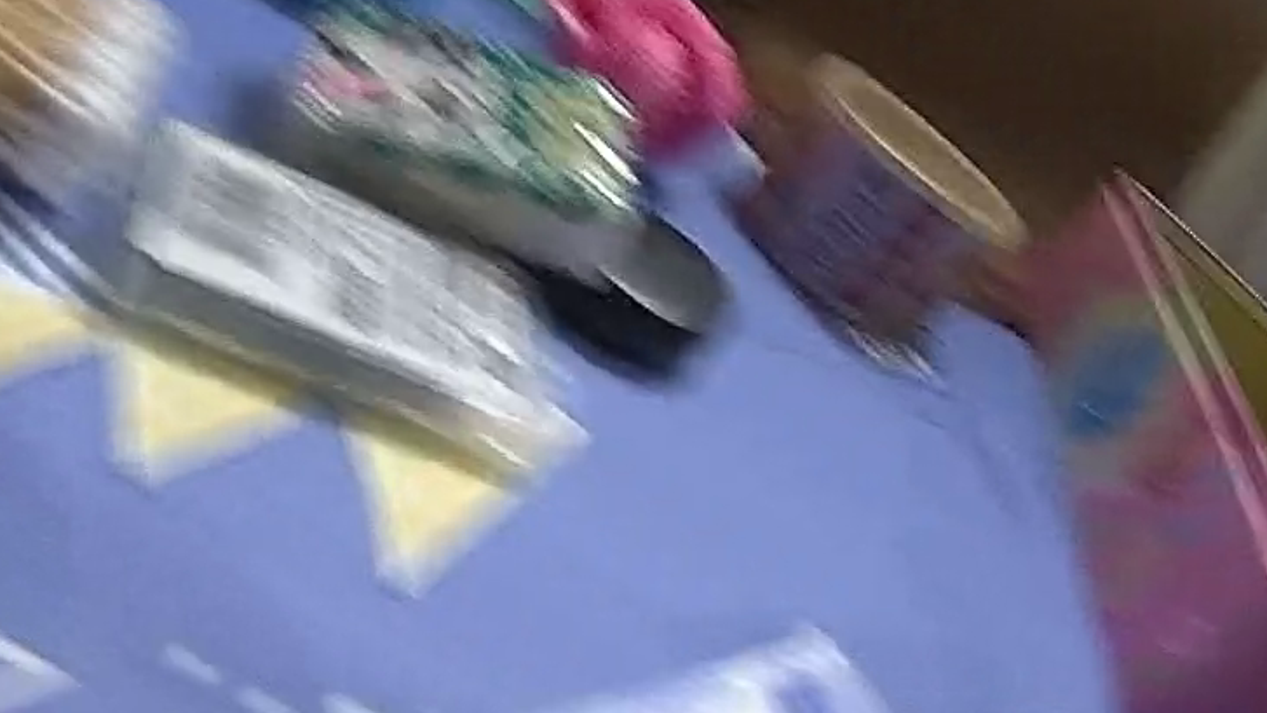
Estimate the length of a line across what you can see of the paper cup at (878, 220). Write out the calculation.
Actual size ~ 7.3 cm
Endpoints: (787, 139), (957, 289)
Size in pixels = sqrt((957 - 787)**2 + (289 - 139)**2) = 227 px
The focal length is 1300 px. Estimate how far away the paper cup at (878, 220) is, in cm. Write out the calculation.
Depth = focal length * actual size / size in pixels = 1300 * 7.3 / 227 = 41.8 cm
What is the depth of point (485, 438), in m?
0.24
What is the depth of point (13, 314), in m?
0.19
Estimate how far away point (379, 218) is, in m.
0.26
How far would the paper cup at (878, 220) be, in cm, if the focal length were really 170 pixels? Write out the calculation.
Depth = focal length * actual size / size in pixels = 170 * 7.3 / 227 = 5.5 cm
